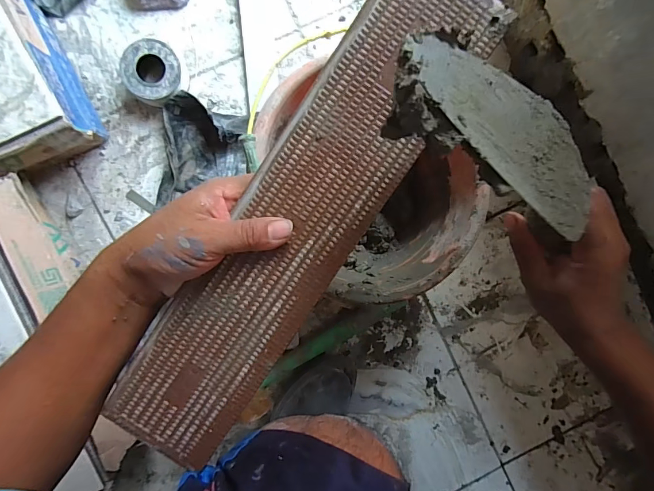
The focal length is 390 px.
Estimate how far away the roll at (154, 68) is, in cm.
57.0
